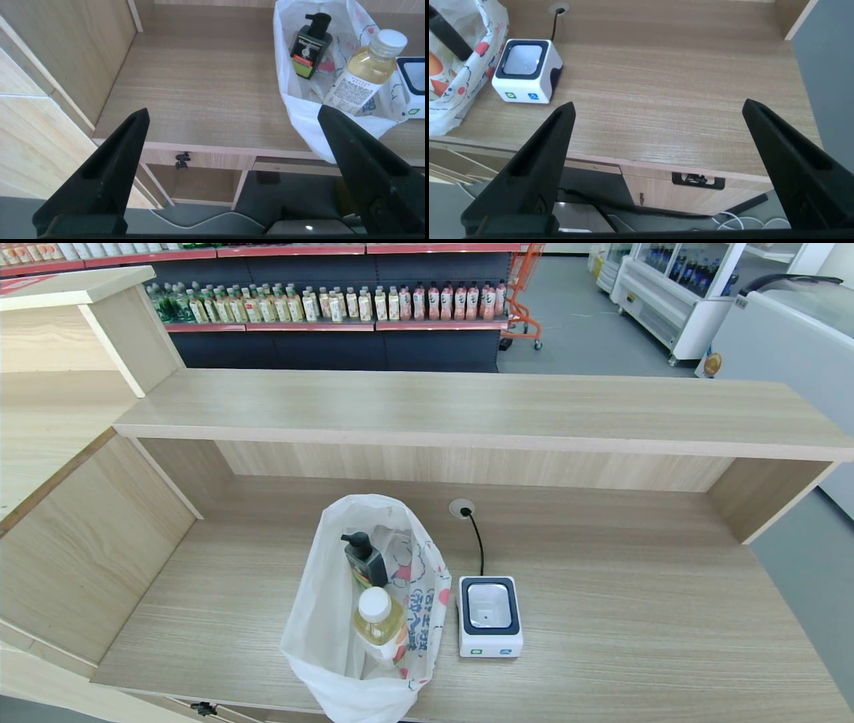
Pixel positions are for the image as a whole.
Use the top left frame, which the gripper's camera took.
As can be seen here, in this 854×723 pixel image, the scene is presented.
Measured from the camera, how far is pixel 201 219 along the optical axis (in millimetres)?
970

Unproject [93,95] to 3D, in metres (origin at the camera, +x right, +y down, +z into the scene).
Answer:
(-0.218, -0.051, 0.398)

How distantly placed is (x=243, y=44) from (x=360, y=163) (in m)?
0.506

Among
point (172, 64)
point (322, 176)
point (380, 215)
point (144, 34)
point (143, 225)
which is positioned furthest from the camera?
point (322, 176)

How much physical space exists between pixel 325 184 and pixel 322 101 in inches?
30.38

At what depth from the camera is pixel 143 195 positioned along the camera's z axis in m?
0.754

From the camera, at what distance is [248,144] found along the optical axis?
1.288 ft

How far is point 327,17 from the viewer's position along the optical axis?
1.268 feet

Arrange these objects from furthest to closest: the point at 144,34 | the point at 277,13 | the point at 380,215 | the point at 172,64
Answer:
the point at 144,34, the point at 172,64, the point at 277,13, the point at 380,215

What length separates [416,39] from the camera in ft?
1.887

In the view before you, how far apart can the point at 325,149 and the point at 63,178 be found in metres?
0.701

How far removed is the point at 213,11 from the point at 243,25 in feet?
0.339

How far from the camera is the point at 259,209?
0.991 metres

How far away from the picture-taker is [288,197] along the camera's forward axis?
3.348 feet

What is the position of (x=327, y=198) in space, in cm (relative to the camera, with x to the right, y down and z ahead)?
(54.4, 34.9, 101.8)

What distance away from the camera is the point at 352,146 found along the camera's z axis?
9.6cm

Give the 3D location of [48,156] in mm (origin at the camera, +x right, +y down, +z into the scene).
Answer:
(-376, 75, 499)

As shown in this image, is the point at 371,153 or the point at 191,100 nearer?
the point at 371,153

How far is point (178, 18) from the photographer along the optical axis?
602mm

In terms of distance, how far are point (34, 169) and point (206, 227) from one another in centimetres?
67.3

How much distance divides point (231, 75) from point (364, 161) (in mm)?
419

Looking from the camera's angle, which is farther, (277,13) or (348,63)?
(277,13)
